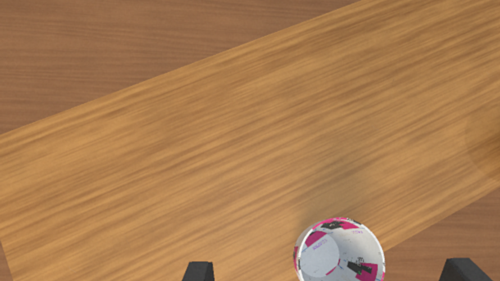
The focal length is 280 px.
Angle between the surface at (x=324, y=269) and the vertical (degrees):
90°
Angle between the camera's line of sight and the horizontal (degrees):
72°
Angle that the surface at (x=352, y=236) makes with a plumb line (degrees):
9°
